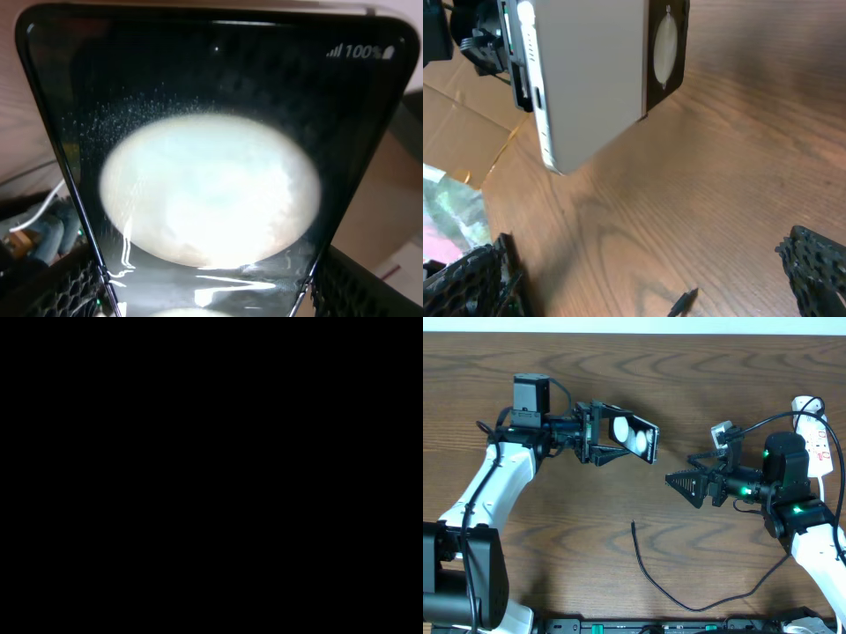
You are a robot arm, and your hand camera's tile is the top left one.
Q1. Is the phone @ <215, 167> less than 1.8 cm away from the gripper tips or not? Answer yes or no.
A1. no

